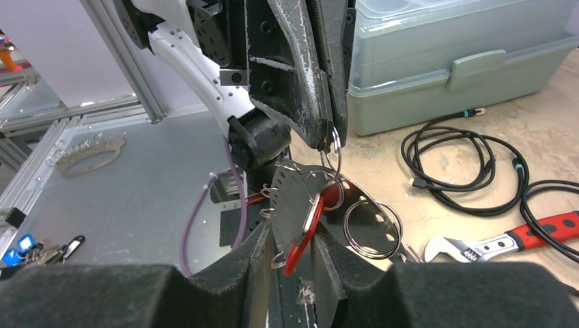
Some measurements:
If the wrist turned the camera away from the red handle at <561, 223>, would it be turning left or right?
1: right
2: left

2

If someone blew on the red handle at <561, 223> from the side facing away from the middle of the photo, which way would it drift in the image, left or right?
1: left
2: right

1

